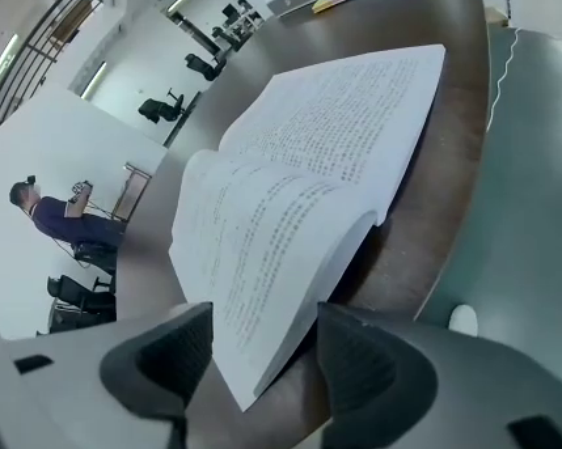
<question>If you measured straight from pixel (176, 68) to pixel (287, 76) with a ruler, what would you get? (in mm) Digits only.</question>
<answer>5279</answer>
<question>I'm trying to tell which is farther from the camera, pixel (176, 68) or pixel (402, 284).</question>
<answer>pixel (176, 68)</answer>
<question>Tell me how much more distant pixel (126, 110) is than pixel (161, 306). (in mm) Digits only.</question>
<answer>2871</answer>
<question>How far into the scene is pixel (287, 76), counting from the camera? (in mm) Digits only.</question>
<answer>265</answer>
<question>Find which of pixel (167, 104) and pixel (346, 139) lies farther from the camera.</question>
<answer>pixel (167, 104)</answer>
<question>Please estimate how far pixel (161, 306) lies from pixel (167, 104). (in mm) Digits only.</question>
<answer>4746</answer>
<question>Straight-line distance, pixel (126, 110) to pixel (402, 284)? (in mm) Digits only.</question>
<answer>5187</answer>
